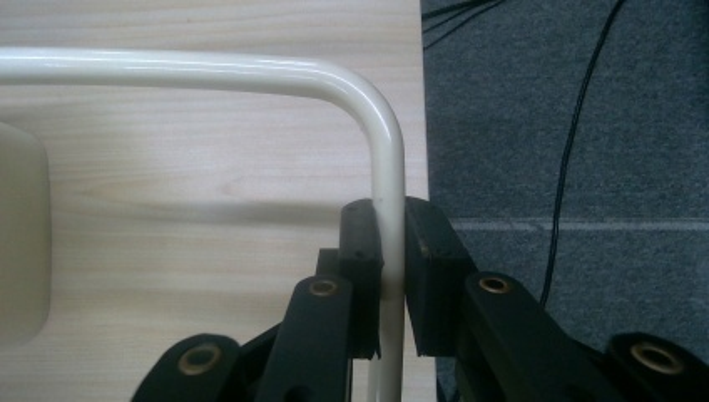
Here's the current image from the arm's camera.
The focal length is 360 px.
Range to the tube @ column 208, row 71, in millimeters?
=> Approximately 92 millimeters
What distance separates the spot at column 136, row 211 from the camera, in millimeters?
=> Approximately 232 millimeters
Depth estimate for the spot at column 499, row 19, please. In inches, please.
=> Approximately 35.0 inches
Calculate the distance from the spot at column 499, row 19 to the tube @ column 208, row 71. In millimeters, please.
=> Approximately 982 millimeters
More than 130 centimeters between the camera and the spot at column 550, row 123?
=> No
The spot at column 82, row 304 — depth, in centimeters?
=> Approximately 22.7 centimeters
